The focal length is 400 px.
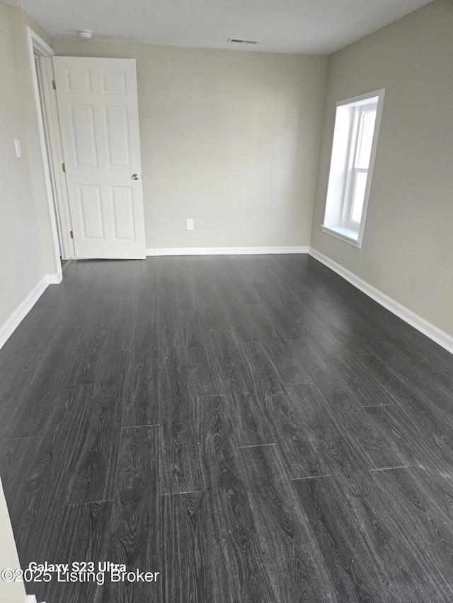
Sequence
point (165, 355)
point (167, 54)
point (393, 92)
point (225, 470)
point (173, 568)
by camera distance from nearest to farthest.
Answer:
1. point (173, 568)
2. point (225, 470)
3. point (165, 355)
4. point (393, 92)
5. point (167, 54)

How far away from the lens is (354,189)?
4.55m

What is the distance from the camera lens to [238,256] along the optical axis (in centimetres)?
504

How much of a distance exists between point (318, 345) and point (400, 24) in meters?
2.65

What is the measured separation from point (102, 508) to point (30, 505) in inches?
10.7

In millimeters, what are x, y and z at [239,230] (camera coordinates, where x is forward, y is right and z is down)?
(5070, 165, -894)

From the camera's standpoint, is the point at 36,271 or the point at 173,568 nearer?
the point at 173,568

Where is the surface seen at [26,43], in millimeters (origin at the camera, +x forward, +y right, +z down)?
(3260, -1624, -2098)

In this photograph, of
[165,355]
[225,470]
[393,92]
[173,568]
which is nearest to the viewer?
[173,568]

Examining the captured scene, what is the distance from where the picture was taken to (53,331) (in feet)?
9.62

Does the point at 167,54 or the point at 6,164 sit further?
the point at 167,54

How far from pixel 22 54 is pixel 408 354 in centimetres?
378

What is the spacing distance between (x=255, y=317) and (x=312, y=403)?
119 cm

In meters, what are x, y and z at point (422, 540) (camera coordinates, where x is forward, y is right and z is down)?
(1.42, 0.69, 0.85)

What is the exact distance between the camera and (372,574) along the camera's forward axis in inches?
51.3

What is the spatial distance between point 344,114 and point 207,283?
94.2 inches

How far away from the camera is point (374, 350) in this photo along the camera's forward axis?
2.77 m

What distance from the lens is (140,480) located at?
5.37 feet

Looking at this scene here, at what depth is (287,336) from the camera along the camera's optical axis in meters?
2.93

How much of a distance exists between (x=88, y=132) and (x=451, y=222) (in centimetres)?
362

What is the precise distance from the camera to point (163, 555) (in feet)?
4.41

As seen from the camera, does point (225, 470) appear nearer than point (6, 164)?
Yes

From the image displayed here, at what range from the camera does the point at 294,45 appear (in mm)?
4141
